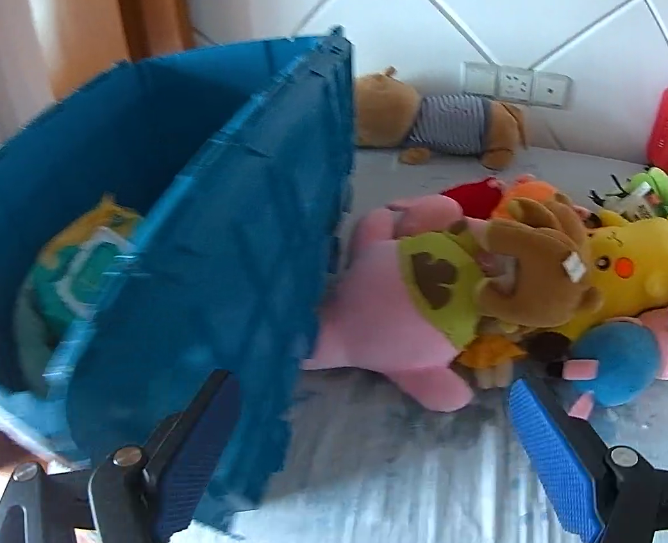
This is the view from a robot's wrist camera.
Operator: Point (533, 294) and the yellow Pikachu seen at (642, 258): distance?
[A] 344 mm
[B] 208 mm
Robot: [B] 208 mm
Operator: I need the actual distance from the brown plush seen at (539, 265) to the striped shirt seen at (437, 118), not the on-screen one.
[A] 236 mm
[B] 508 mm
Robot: [B] 508 mm
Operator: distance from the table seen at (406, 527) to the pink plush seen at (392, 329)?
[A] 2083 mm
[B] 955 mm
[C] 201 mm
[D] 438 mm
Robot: [C] 201 mm
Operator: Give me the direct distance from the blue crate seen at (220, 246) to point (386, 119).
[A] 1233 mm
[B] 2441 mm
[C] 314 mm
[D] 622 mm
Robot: [D] 622 mm
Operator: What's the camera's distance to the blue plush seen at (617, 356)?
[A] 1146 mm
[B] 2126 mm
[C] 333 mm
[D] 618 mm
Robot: [C] 333 mm
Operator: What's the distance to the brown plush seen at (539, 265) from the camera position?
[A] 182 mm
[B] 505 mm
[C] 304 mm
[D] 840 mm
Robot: [C] 304 mm
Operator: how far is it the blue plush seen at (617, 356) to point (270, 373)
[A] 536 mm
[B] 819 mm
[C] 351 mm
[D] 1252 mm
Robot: [C] 351 mm
